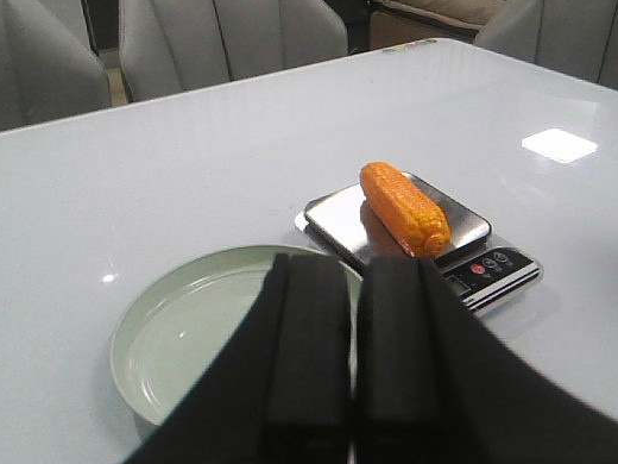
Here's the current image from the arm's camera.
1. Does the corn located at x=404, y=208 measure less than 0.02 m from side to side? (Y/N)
N.
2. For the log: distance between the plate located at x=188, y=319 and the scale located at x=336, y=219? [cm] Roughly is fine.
16 cm.
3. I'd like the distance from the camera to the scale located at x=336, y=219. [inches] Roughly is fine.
21 in.
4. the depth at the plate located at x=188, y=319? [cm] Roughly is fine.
47 cm.
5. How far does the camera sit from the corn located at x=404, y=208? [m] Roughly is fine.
0.49 m.
